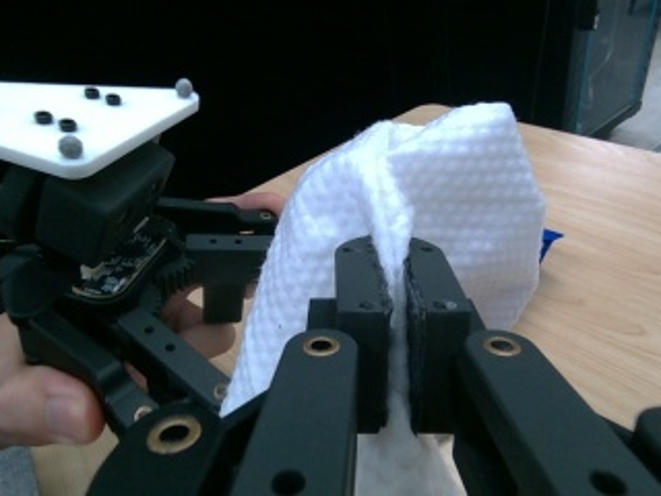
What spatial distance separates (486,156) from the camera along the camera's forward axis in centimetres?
10.5

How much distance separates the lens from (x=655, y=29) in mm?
1596

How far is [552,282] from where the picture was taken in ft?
1.114

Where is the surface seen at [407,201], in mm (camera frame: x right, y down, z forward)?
(18, -11, 106)

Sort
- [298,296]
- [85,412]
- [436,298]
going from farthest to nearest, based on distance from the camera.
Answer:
[85,412] → [298,296] → [436,298]

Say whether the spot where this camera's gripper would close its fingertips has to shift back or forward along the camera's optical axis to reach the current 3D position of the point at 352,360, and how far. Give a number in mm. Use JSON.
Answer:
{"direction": "back", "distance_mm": 46}

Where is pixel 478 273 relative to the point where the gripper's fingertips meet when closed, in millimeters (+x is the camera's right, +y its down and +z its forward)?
(26, 0, 5)

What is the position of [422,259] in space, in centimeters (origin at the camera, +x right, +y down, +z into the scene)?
(1.8, 0.2, 8.9)

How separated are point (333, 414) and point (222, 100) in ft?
3.202

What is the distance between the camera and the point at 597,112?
1.590 m

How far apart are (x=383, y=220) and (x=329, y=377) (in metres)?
0.045

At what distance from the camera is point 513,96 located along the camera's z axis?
1.332m

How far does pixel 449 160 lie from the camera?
10.5 centimetres

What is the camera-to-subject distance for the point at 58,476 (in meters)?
0.292

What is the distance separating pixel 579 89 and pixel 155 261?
1.593 m

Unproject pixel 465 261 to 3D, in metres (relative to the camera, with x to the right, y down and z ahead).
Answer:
(0.035, 0.003, 0.113)

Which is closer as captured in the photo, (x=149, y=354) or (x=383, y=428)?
(x=383, y=428)

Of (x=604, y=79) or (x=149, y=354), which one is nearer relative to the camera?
(x=149, y=354)

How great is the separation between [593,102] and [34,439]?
1831 mm

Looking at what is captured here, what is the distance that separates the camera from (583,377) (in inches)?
10.70

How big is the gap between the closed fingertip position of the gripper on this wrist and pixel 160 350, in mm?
78

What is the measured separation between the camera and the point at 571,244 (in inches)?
14.47

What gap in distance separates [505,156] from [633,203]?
0.373 meters

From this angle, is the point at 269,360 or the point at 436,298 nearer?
the point at 436,298

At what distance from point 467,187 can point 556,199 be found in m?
0.367

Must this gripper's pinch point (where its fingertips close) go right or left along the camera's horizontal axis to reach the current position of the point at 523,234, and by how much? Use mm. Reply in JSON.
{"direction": "right", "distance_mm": 38}

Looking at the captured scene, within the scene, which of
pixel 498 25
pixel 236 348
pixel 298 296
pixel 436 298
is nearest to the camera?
pixel 436 298
